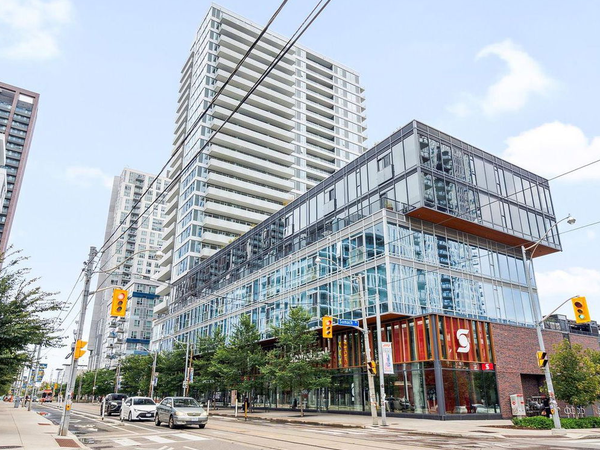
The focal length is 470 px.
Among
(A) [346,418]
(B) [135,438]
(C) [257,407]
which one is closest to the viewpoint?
(B) [135,438]

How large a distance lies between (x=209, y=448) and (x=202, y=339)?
128ft

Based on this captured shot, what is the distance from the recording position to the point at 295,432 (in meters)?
22.9

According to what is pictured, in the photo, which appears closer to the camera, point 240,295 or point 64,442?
point 64,442

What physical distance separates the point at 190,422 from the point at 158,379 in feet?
128

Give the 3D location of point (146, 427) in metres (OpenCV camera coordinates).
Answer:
(-8.78, 11.58, 26.97)

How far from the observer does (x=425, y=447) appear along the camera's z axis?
16.3 meters

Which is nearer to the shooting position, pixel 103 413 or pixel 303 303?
pixel 103 413

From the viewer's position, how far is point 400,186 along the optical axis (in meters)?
38.7

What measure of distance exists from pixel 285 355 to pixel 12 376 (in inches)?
942

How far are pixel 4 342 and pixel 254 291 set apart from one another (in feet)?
114

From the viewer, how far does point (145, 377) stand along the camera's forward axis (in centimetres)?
6536

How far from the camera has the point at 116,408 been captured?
4478cm

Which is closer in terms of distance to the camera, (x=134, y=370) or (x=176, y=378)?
(x=176, y=378)

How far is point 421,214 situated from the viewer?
37325 mm

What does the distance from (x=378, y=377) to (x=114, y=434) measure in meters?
21.3

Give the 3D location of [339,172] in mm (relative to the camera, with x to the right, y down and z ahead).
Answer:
(3931, -5311, 46331)

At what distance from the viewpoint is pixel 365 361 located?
38.5 metres

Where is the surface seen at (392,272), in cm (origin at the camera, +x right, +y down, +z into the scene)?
(716, 365, 3594)

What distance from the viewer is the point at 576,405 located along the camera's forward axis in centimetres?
2864

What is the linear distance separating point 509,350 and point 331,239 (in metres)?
17.3

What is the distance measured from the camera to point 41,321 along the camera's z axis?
22.2 metres

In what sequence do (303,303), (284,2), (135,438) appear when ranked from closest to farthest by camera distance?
1. (284,2)
2. (135,438)
3. (303,303)
